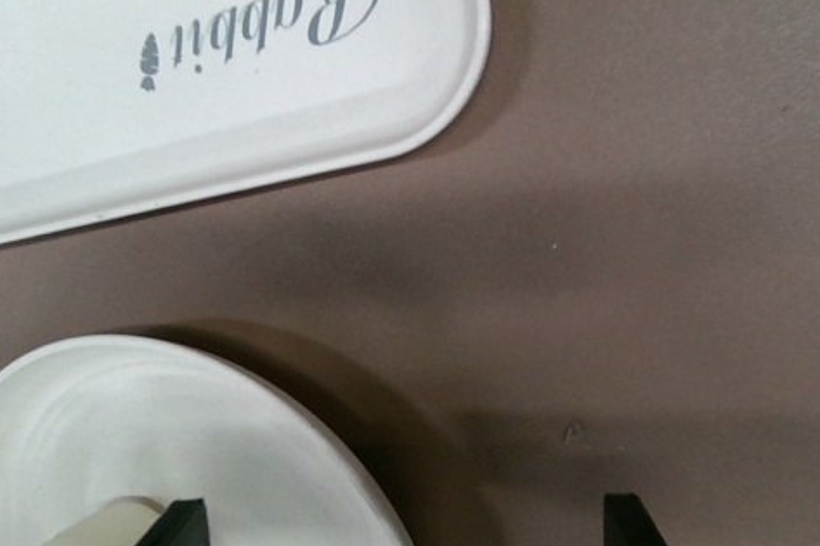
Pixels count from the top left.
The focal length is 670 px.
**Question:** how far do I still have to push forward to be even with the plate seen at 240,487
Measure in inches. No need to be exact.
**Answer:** 2 in

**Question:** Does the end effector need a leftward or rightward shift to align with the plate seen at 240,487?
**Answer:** left

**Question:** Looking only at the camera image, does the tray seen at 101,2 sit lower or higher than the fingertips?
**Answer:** higher

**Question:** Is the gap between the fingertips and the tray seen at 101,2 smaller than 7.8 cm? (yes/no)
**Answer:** no

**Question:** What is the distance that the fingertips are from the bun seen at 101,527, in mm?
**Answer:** 129 mm

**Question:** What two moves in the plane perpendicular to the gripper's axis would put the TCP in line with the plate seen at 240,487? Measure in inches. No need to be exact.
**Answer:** 2 in to the left / 1 in down

